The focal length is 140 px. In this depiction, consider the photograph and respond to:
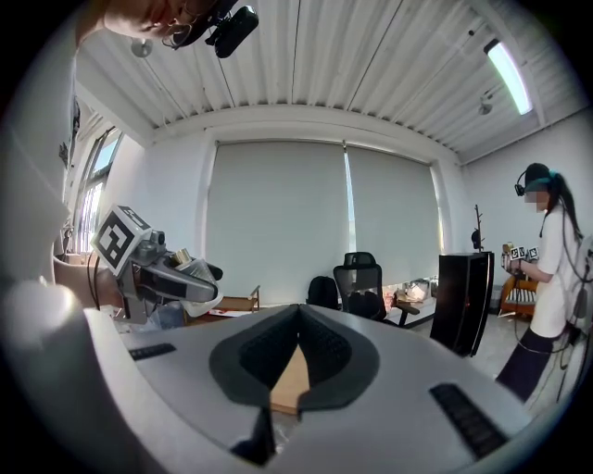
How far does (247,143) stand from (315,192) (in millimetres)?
1199

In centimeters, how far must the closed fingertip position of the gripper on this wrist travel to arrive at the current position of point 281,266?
153.5

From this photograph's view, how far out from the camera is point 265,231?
1622 mm

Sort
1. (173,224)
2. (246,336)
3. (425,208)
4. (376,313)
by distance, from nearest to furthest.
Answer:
(246,336), (376,313), (173,224), (425,208)

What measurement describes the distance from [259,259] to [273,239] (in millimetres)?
288

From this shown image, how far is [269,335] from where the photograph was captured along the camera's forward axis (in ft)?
0.226

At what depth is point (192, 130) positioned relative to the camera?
1.429 meters

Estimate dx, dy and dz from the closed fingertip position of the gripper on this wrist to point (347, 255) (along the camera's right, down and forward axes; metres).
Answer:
(0.538, 0.139, 1.328)

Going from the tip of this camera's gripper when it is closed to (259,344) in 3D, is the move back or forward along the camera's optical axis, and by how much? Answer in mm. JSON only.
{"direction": "back", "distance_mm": 45}

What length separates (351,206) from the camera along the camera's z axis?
5.647 feet

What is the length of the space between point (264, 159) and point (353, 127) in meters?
1.314

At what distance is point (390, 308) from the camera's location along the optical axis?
146.6 cm

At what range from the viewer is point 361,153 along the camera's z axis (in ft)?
5.926

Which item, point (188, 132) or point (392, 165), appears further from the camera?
point (392, 165)

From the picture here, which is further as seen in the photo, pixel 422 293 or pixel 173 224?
pixel 422 293

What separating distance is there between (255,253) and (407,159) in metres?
2.862

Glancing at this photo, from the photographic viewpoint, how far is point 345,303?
4.121ft

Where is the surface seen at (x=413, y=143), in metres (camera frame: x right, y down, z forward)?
(1.890, -1.535, 1.647)

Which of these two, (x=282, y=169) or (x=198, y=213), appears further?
(x=282, y=169)

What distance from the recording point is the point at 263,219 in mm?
1631

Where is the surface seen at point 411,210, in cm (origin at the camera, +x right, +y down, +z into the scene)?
(176.1, -42.2, 180.5)

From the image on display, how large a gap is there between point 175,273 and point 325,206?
5.549 feet

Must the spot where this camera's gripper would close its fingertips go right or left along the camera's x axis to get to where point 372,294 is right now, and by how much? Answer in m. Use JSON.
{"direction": "right", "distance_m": 0.761}

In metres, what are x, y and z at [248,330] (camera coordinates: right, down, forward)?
(-0.027, 0.050, 0.066)

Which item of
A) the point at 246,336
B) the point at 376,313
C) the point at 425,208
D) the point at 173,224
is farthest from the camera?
the point at 425,208

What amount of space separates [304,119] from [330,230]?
149.5 centimetres

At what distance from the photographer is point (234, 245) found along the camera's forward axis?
158.1 cm
